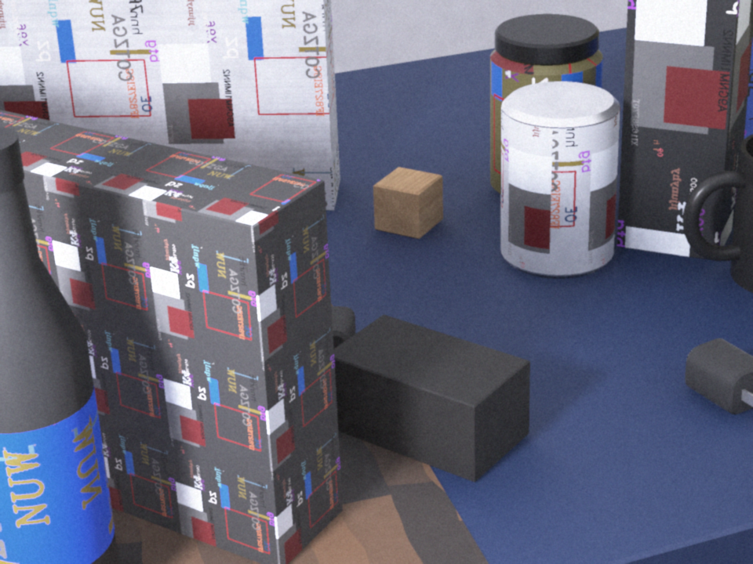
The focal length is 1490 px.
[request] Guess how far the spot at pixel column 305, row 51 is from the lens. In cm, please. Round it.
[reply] Roughly 101 cm.
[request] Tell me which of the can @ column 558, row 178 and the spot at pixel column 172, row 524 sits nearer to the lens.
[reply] The spot at pixel column 172, row 524 is closer to the camera.
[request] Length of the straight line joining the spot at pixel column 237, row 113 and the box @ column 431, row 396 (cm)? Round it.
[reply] Around 35 cm, point to point.
